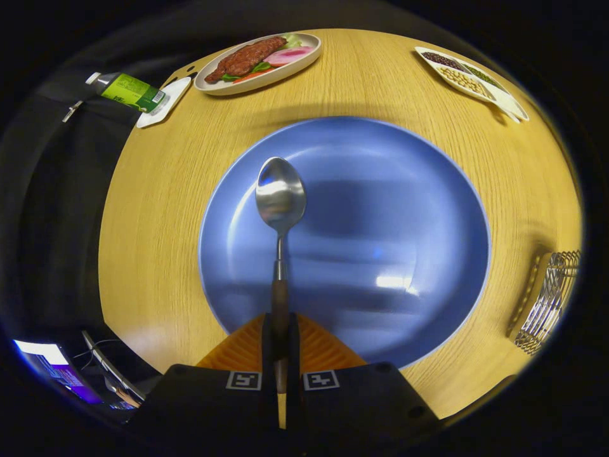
Question: Find the distance between the point at (370, 258) and the point at (370, 178).
A) 12 cm
B) 21 cm
C) 6 cm
Answer: C)

Question: Find the distance between the point at (242, 139) and the point at (454, 240).
A) 9 cm
B) 14 cm
C) 21 cm
D) 6 cm
Answer: C)

Question: Find the distance between the point at (167, 268) and the point at (260, 192).
A) 15 cm
B) 4 cm
C) 7 cm
D) 2 cm
Answer: A)

Question: i need the depth for the point at (370, 178)
A) 26 cm
B) 14 cm
Answer: B)

Question: How much distance separates the camera from the point at (185, 211)?
A) 11 cm
B) 19 cm
Answer: B)

Question: I need to know: is the point at (242, 139) over 10 cm from the camera?
A) Yes
B) No
Answer: A)

